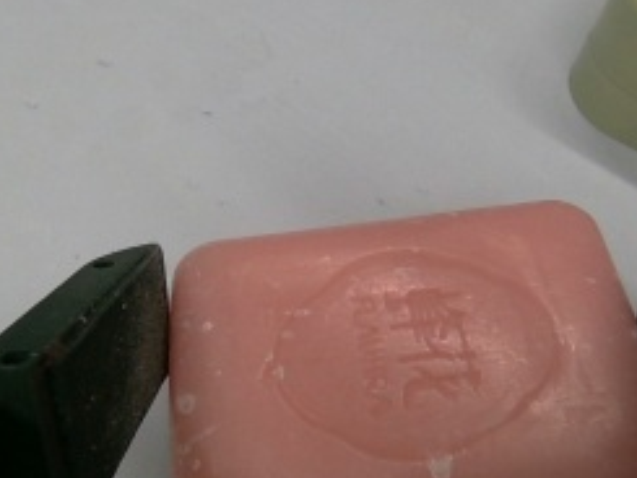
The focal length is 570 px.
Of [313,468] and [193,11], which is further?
[193,11]

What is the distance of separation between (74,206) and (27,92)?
0.04 meters

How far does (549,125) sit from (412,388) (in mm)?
92

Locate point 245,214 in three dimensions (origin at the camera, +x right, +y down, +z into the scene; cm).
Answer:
(-1.7, -0.6, 13.6)

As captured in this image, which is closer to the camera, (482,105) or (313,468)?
(313,468)

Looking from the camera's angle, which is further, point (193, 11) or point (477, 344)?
point (193, 11)

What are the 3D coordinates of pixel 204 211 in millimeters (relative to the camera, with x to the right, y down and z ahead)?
(-27, -6, 137)

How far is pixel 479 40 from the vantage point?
0.529ft

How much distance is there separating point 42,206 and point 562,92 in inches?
5.36

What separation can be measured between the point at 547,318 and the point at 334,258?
1.40 inches

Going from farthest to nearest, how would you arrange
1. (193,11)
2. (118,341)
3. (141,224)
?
(193,11) > (141,224) > (118,341)

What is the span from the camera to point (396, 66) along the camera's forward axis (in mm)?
158

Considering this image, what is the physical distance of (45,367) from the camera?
0.06 m

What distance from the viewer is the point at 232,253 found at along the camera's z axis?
0.313 feet

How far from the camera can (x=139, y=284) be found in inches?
3.28

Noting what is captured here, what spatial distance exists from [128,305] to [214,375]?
1.7cm

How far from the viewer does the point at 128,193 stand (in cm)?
14.0

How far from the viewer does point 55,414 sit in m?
0.07

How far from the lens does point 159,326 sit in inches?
3.52

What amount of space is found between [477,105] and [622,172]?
0.133ft

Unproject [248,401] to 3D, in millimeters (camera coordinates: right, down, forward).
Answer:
(-10, 24, 85)

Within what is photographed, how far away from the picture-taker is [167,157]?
146 millimetres

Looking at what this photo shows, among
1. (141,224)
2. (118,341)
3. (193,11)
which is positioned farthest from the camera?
(193,11)
